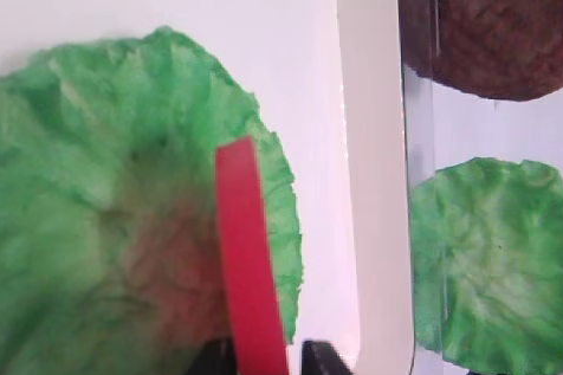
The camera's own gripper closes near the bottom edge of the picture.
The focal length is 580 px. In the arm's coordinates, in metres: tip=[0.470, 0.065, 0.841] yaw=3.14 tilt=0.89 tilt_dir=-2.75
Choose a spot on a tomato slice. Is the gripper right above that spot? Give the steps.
Tomato slice: at (253, 328)
Spot straight below the gripper: (137, 330)
Error right in the picture ≈ -0.015 m (measured parallel to the ground, though from here the point appears right of the landing spot)
Error up in the picture ≈ 0.011 m
Picture right, in the arm's axes = (cos(yaw), sin(yaw)) = (cos(3.14), sin(3.14)) = (-1.000, 0.002)
Picture up, in the arm's axes = (-sin(yaw), cos(yaw)) = (-0.002, -1.000)
Move = error right × picture right + error up × picture up = -0.015 × (-1.000, 0.002) + 0.011 × (-0.002, -1.000) = (0.015, -0.011) m
Goal = tip + move = (0.470, 0.065) + (0.015, -0.011) = (0.485, 0.054) m
Length of the move = √(0.015² + (-0.011)²) = 0.019 m
Lined up (within 0.02 m)? 0.019 < 0.02, so yes
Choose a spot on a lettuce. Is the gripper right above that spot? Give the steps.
Lettuce: at (64, 269)
Spot straight below the gripper: (137, 330)
Error right in the picture ≈ -0.020 m
Error up in the picture ≈ 0.018 m
Picture right, in the arm's axes = (cos(yaw), sin(yaw)) = (cos(3.14), sin(3.14)) = (-1.000, 0.002)
Picture up, in the arm's axes = (-sin(yaw), cos(yaw)) = (-0.002, -1.000)
Move = error right × picture right + error up × picture up = -0.020 × (-1.000, 0.002) + 0.018 × (-0.002, -1.000) = (0.020, -0.018) m
Goal = tip + move = (0.470, 0.065) + (0.020, -0.018) = (0.490, 0.047) m
Length of the move = √(0.020² + (-0.018)²) = 0.027 m
Lined up (within 0.02 m)? 0.027 ≥ 0.02, so no
